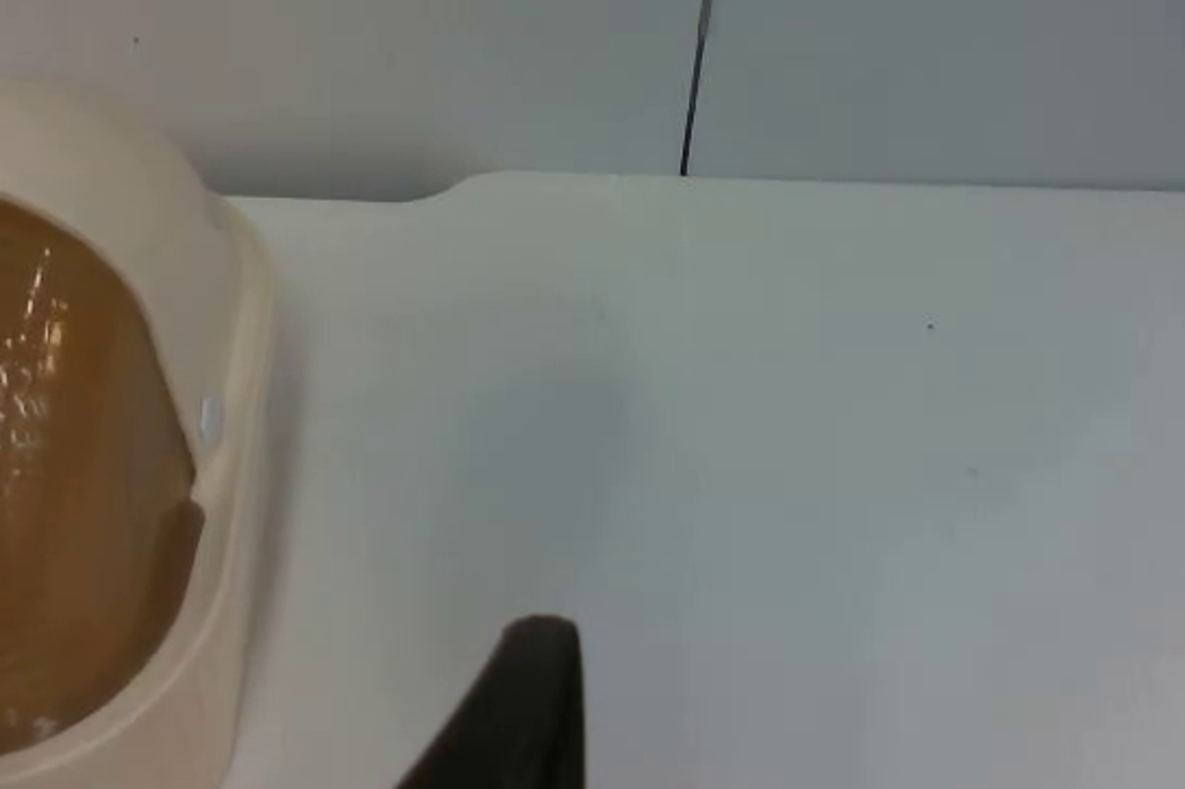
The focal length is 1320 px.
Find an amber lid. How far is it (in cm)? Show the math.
Pixel: (75, 520)
Edges: (75, 238), (75, 722)
Span in the image = 722 - 238 = 484 px
Actual span ≈ 14.0 cm
Distance = focal length · actual span / span in the image = 1320 · 14.0 / 484 = 38.2 cm
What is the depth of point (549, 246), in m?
0.708
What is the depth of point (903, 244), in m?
0.731
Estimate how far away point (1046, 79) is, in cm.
70.9
